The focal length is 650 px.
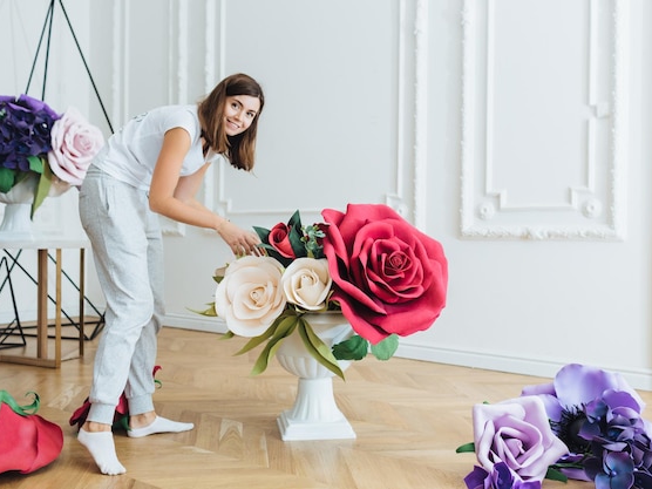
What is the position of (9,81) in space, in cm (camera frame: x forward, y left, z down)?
(389, 189, -97)

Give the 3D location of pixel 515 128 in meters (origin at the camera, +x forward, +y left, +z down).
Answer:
(2.75, -0.81, -0.49)

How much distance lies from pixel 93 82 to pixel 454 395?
2.89m

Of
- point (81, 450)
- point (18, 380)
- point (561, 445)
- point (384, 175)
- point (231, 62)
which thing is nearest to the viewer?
point (561, 445)

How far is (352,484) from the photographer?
1.44 m

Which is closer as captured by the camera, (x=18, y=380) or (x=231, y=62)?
(x=18, y=380)

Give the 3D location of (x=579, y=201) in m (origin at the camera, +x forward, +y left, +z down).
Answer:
(2.59, -1.02, -0.17)

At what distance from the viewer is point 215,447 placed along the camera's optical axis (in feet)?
5.54

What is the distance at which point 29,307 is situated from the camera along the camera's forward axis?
4028 millimetres

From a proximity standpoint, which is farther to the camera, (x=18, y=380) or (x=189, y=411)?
(x=18, y=380)

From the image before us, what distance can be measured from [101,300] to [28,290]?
45 cm

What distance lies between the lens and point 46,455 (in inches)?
58.5

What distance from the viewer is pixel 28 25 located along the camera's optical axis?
157 inches

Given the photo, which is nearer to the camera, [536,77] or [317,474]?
[317,474]

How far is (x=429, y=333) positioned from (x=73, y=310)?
2.49m

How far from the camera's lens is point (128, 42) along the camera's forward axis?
415 centimetres

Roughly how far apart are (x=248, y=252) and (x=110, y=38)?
10.4 feet

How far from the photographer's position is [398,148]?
3066 mm

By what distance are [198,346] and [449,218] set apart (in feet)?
4.54

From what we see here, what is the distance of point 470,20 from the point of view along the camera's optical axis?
285 centimetres

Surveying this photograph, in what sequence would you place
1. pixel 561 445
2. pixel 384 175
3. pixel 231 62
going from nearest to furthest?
1. pixel 561 445
2. pixel 384 175
3. pixel 231 62

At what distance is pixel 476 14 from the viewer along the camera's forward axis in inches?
112

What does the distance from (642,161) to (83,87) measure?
3.45 meters
